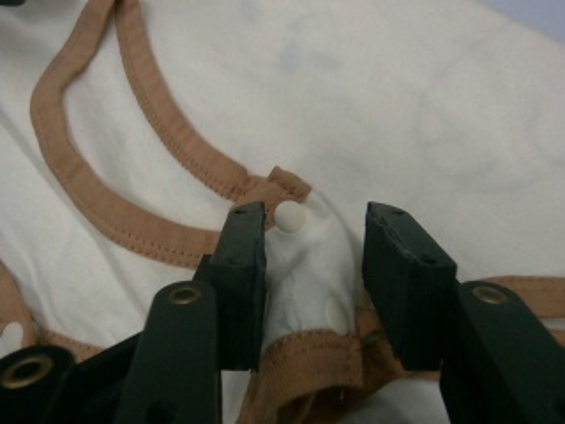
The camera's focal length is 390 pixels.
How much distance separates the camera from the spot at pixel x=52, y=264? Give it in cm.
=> 12.5
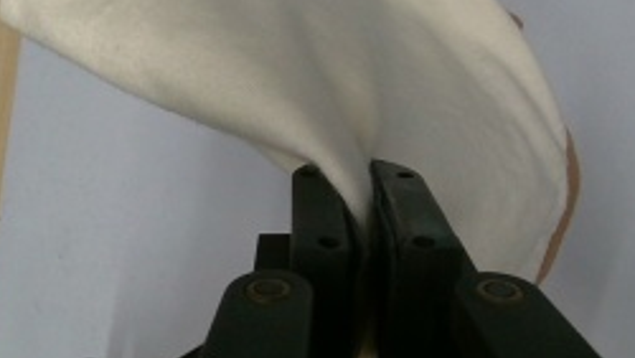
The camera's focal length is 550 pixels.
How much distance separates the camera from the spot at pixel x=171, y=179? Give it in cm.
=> 30.9
